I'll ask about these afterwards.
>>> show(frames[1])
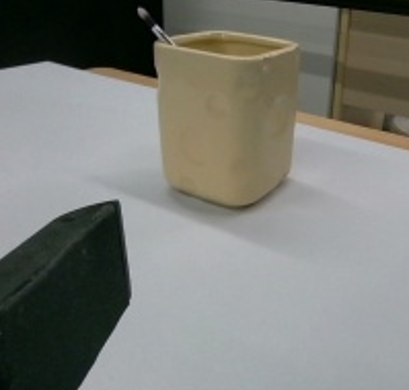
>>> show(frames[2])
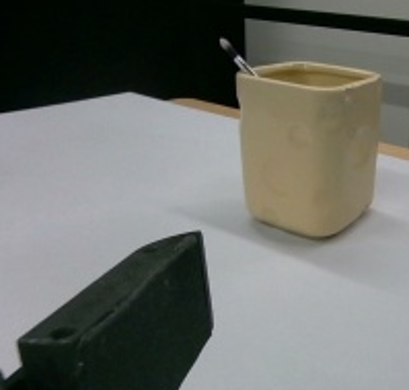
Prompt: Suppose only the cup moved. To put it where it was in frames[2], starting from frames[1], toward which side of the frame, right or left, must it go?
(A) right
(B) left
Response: A

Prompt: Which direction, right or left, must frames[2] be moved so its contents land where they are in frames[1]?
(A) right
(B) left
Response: B

